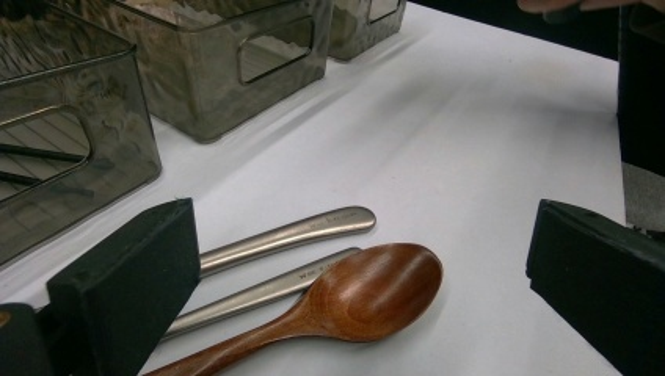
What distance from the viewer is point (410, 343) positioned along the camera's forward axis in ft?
0.50

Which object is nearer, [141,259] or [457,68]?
[141,259]

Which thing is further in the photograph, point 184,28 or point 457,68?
point 457,68

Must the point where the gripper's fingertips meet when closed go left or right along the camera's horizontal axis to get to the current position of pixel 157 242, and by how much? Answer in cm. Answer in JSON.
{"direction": "left", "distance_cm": 4.4}

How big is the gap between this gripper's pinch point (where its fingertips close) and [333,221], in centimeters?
7.9

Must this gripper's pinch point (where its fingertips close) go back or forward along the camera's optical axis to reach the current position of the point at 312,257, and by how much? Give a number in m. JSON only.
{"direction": "forward", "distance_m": 0.065}

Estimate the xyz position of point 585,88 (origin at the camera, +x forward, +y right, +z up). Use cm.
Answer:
(38.8, 29.1, 11.5)

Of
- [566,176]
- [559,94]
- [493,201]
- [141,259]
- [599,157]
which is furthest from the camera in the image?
[559,94]

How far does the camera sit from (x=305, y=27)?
277 mm

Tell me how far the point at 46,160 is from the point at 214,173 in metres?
0.10

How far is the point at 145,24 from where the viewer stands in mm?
191

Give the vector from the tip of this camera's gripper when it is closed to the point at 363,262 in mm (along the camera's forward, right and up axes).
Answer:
(44, 4, -27)

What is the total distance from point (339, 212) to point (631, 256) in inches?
5.72

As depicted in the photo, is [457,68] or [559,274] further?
[457,68]

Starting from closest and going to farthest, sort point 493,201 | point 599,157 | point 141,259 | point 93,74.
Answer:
point 141,259 < point 93,74 < point 493,201 < point 599,157

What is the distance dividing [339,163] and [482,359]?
0.14 meters

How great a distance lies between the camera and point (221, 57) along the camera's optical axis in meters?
0.20

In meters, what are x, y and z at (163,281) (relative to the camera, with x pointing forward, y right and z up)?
(0.070, -0.035, -0.019)

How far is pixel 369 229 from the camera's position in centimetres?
19.5

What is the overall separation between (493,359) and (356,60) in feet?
0.99

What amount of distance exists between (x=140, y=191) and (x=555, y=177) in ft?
0.95

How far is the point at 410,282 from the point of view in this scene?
0.15 meters

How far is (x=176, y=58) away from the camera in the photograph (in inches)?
7.62

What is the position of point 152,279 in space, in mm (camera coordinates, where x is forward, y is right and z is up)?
(66, -35, -18)

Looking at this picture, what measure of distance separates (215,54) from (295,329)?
0.16m

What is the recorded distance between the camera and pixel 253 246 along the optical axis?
173mm

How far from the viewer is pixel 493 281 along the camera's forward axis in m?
0.18
